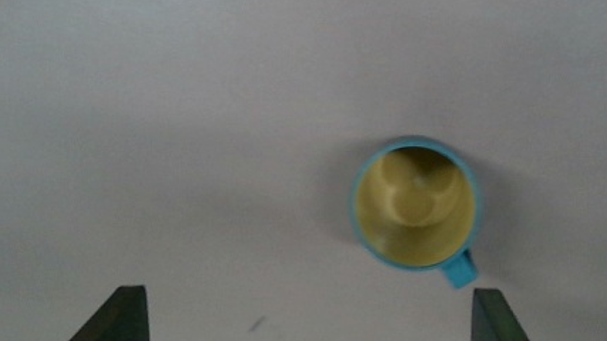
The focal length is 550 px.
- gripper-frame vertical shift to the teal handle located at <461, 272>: Down 8 cm
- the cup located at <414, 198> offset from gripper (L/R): Right 7 cm
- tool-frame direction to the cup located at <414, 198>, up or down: Down
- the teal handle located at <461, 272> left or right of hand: Right
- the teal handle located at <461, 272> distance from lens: 40 cm
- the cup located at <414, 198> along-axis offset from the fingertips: 28 cm
